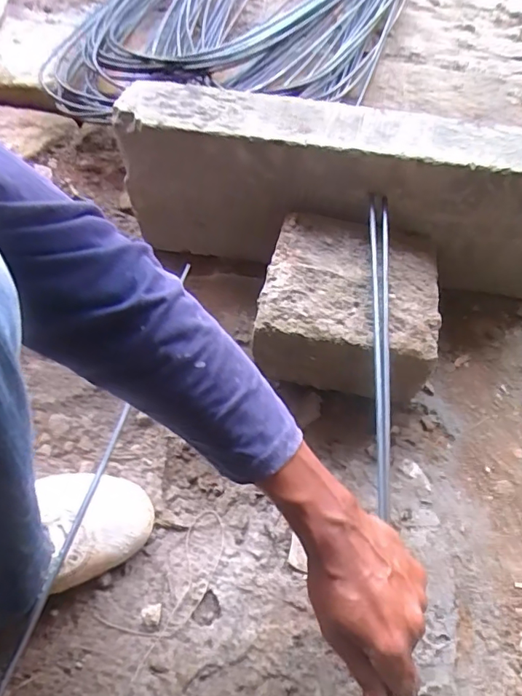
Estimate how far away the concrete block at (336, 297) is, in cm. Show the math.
Endpoints: (259, 292), (441, 326)
Actual size ≈ 22.2 cm
Size in pixels = √((441 − 259)² + (326 − 292)²) = 185 px
Focal length ≈ 500 px
Depth = focal length × actual size ÷ size in pixels = 500 × 22.2 ÷ 185 = 60.0 cm
